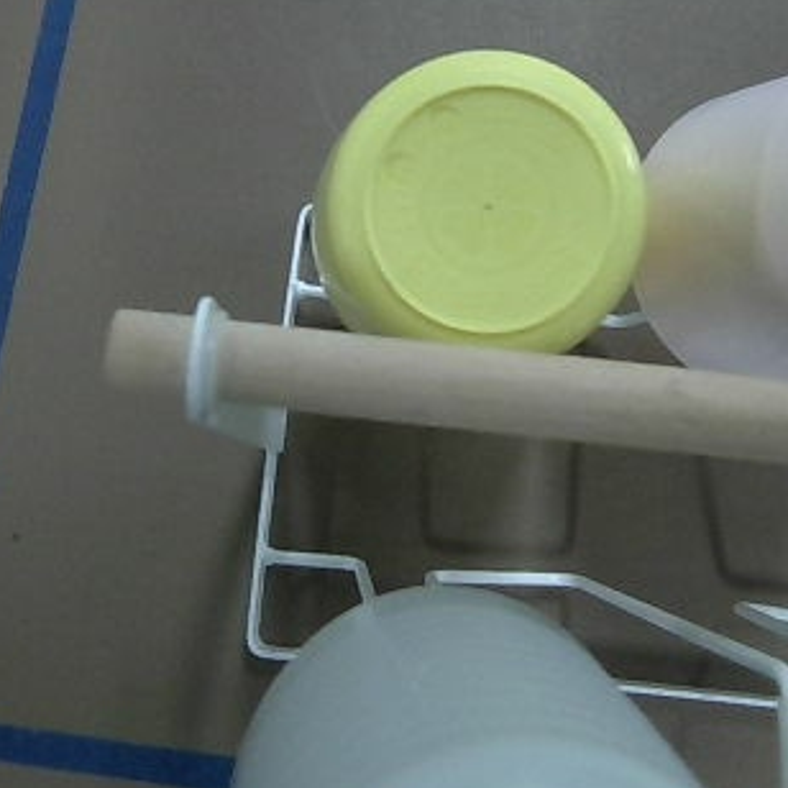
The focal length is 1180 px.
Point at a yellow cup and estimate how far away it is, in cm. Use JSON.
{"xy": [479, 188], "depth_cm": 20.9}
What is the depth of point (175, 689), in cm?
34.1
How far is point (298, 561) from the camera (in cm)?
34.1
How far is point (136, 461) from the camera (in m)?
0.355
